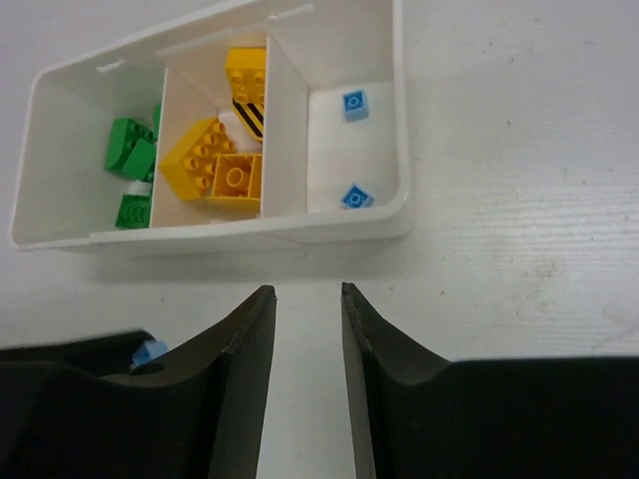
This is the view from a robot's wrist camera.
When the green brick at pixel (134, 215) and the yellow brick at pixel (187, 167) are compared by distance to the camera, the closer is the yellow brick.
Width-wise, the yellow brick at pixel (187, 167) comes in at 0.032 metres.
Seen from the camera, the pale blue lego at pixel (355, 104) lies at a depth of 0.276 metres.
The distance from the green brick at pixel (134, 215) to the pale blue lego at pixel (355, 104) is 0.206 metres.
